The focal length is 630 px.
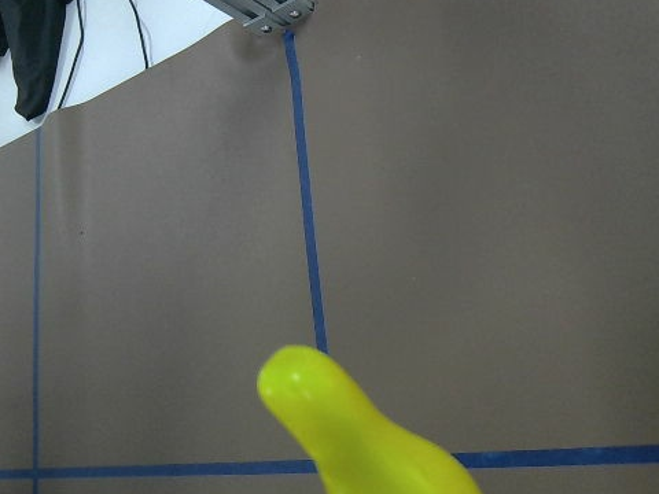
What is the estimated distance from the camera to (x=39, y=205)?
764mm

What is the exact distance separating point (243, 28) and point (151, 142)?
0.509ft

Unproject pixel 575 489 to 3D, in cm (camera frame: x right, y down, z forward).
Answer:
(14.7, 14.5, 37.4)

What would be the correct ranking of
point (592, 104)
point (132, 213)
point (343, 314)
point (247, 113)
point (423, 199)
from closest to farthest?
1. point (592, 104)
2. point (423, 199)
3. point (343, 314)
4. point (247, 113)
5. point (132, 213)

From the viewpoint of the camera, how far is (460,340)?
429mm

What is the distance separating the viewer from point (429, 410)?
43.6cm

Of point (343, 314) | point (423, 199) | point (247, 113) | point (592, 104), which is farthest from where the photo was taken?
point (247, 113)

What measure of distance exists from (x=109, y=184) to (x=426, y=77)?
0.38 metres

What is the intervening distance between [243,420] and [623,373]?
306mm

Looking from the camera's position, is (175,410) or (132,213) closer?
(175,410)

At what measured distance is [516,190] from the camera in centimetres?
41.7

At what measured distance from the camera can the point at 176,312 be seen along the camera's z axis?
1.973ft

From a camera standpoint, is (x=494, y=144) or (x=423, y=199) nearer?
(x=494, y=144)

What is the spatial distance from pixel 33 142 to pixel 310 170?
1.447ft

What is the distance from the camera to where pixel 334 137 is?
514 millimetres

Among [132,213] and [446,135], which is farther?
[132,213]

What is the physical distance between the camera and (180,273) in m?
0.60

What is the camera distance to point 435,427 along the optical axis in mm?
432

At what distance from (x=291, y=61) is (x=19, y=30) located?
634 millimetres

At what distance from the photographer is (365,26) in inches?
19.93

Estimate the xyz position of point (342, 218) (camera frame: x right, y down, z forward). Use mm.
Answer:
(10, -22, 499)

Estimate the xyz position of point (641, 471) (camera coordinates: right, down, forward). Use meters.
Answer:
(0.178, 0.128, 0.354)

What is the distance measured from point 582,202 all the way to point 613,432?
0.458ft
